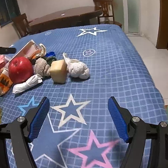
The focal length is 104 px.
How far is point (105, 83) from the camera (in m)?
0.211
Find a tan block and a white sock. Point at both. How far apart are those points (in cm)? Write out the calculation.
Tan block: pixel (58, 71), depth: about 21.4 cm
White sock: pixel (26, 85), depth: about 23.4 cm
Difference across the image: about 9.5 cm
Depth difference = 23.4 - 21.4 = 2.0 cm
Straight-line distance = sqrt(difference across the image^2 + depth difference^2) = sqrt(9.5^2 + 2.0^2) = 9.7 cm
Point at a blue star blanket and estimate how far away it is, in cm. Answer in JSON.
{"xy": [112, 64], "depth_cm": 25.6}
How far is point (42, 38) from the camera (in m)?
0.533
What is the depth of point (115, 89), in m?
0.195
